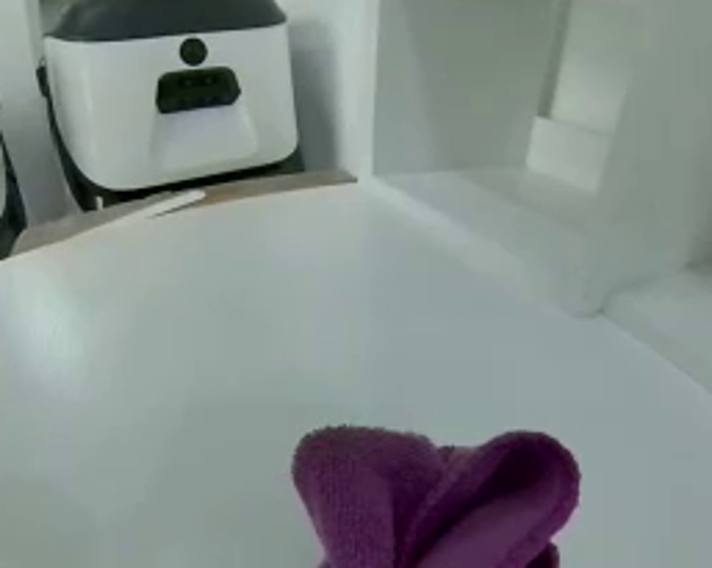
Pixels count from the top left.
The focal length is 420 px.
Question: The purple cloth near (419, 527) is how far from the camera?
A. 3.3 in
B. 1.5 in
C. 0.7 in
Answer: A.

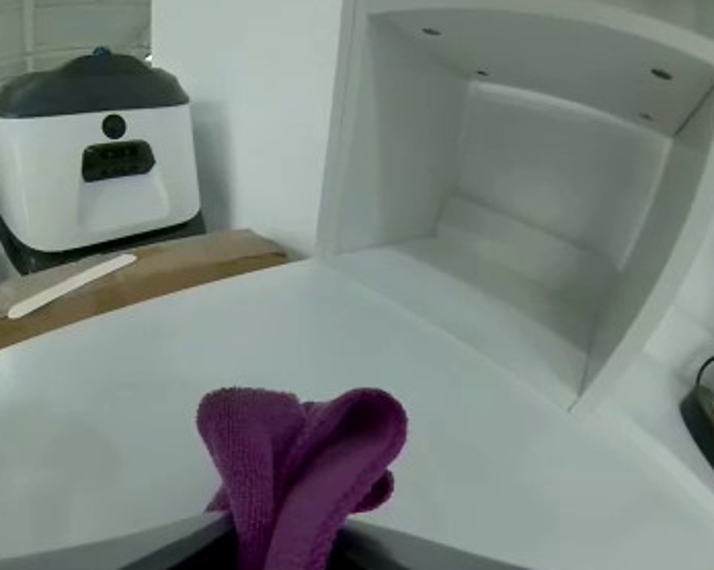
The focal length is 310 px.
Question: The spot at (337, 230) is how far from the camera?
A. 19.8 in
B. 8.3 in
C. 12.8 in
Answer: C.

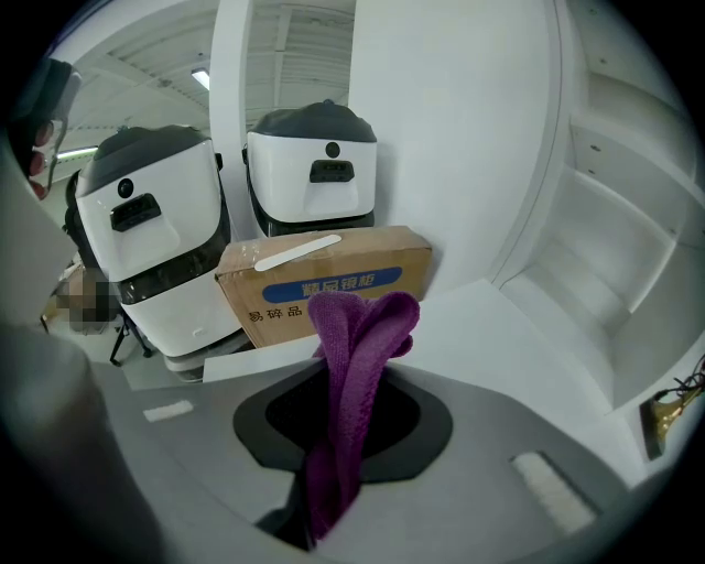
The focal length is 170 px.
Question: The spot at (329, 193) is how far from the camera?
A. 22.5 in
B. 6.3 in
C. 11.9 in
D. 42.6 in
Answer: A.

